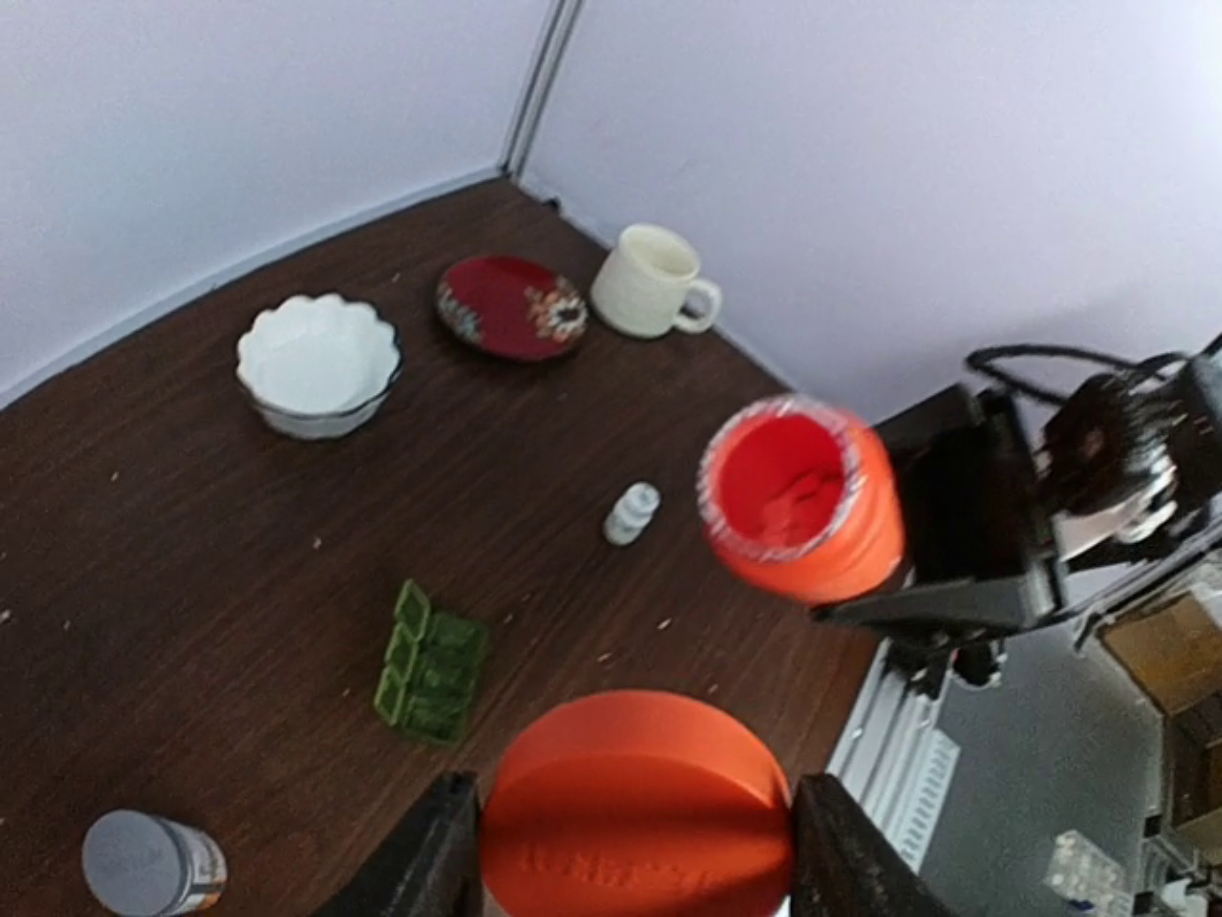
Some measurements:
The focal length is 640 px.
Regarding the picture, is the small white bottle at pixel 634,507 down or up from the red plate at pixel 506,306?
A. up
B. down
B. down
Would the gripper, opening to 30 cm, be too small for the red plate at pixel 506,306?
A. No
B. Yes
A. No
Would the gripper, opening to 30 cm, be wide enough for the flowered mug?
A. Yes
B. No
A. Yes
